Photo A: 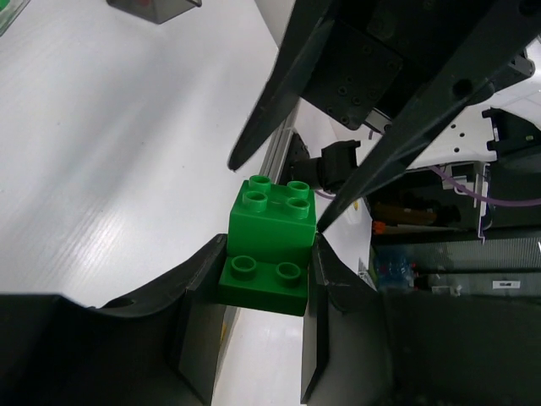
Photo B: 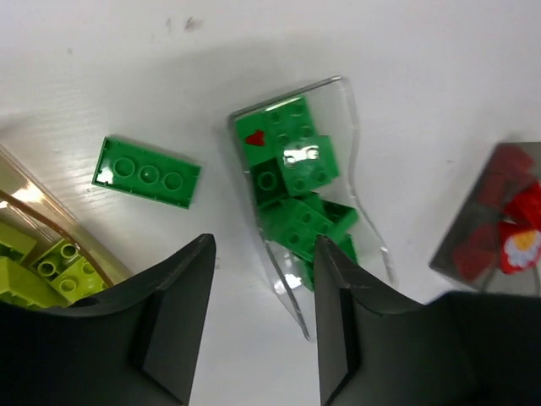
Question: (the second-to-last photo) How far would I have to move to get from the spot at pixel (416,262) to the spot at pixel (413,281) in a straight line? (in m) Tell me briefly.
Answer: Somewhere around 0.25 m.

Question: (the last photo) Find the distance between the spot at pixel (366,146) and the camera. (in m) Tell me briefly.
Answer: 0.29 m.

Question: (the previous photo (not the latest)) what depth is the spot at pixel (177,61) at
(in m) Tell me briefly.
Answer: Maybe 0.42 m.

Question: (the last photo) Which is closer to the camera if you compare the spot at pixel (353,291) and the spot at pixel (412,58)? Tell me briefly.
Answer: Looks like the spot at pixel (353,291).

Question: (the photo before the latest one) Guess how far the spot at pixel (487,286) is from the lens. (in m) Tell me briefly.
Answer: Looks like 4.31 m.

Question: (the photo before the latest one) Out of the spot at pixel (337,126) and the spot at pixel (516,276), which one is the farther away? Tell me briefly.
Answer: Farther: the spot at pixel (516,276)

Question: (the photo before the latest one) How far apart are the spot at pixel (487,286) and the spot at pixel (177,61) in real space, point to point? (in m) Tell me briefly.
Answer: Roughly 5.05 m.

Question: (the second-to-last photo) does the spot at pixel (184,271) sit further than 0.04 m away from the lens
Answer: yes

